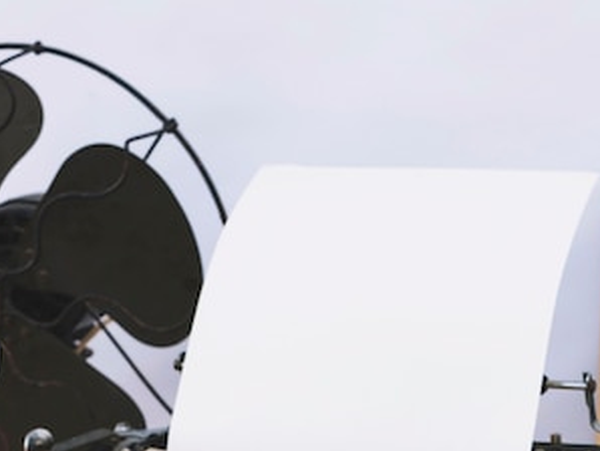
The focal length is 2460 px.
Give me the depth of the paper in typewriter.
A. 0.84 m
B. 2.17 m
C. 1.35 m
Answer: C
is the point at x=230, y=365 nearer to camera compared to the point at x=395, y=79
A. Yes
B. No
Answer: A
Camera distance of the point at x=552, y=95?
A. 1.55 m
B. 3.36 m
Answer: A
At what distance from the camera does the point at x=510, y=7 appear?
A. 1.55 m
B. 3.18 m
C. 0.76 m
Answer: A
